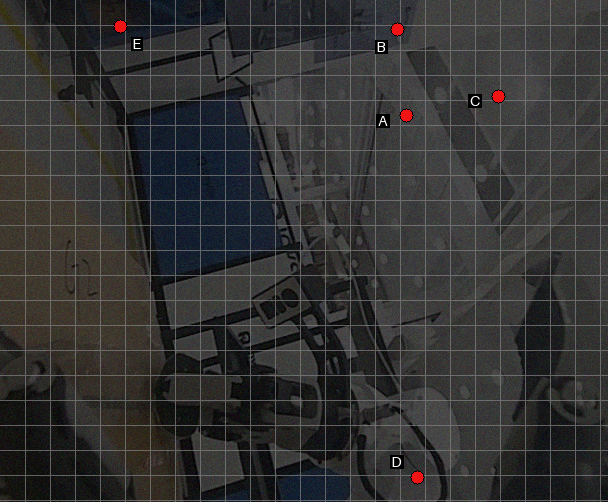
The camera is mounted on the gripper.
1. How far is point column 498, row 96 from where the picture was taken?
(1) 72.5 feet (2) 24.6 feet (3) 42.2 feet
2
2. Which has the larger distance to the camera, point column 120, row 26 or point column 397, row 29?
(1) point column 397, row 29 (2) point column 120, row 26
1
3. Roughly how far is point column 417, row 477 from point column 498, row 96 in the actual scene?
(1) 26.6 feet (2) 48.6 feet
1
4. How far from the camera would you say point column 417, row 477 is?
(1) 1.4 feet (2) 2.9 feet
1
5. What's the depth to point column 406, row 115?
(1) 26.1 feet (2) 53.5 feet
1
